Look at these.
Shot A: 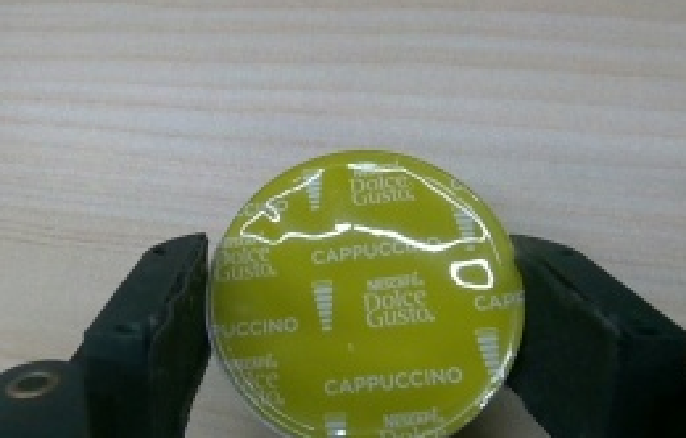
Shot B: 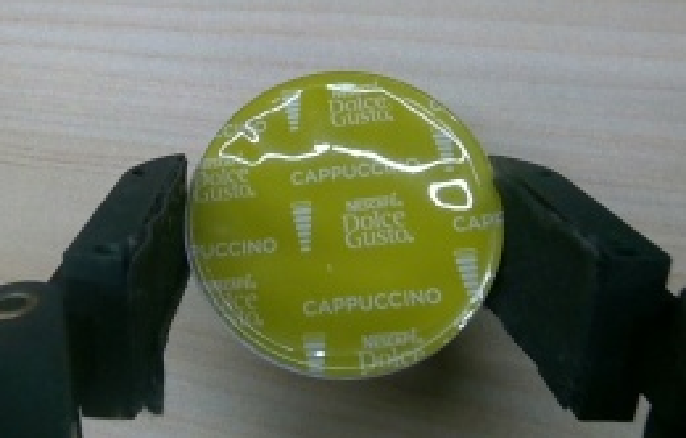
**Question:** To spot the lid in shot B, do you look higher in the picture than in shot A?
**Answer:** yes

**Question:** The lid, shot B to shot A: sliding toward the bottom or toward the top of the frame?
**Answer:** toward the bottom

